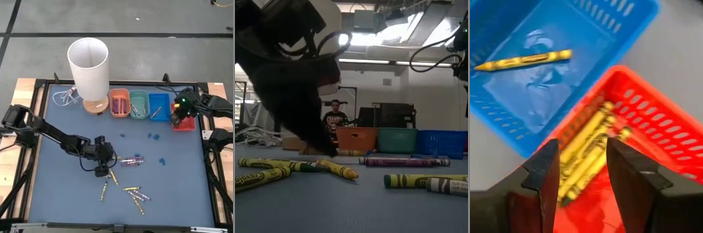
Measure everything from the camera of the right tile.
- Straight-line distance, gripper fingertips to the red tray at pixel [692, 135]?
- Roughly 9.1 centimeters
